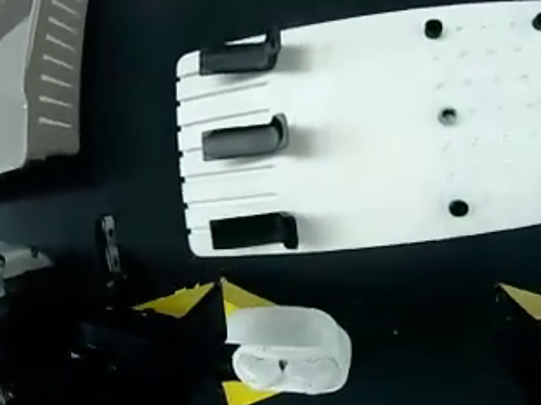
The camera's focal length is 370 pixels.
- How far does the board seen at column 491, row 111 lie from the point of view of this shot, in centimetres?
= 19.9
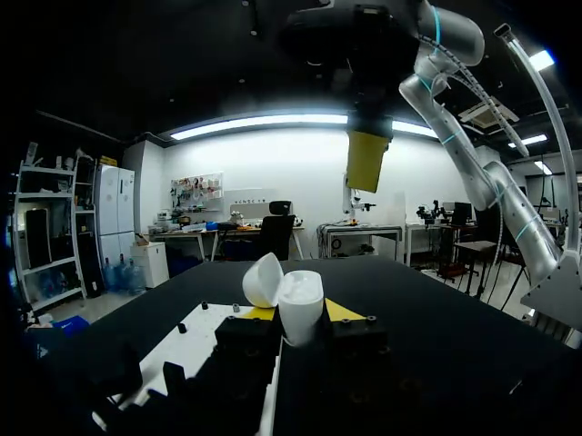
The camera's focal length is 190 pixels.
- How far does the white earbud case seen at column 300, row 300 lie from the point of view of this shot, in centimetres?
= 10.4
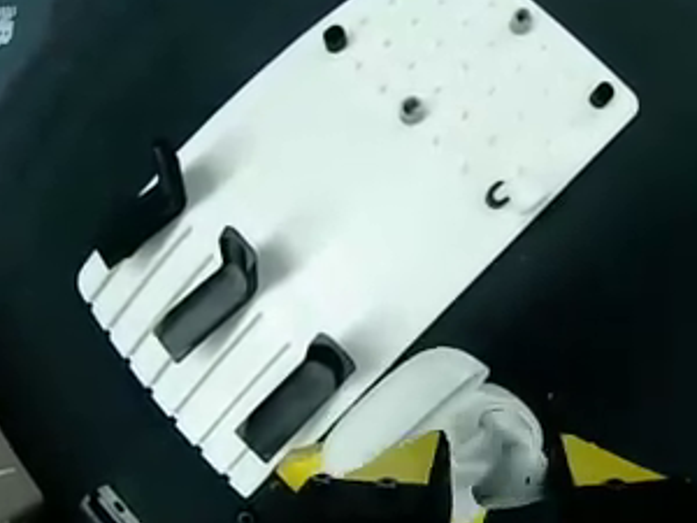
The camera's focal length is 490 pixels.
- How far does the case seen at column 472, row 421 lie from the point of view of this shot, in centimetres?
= 11.7
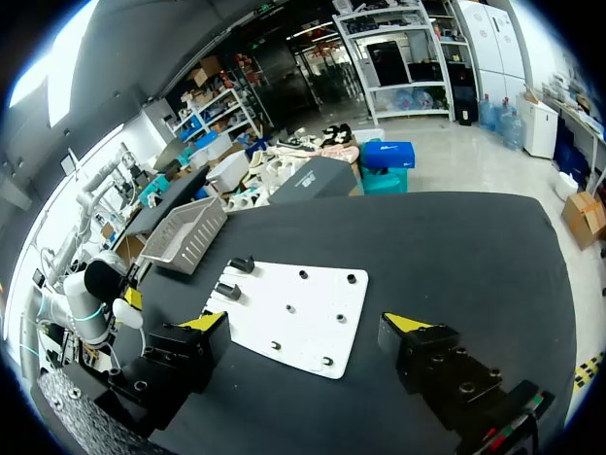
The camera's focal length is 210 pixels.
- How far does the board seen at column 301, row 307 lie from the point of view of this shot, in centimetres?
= 28.5
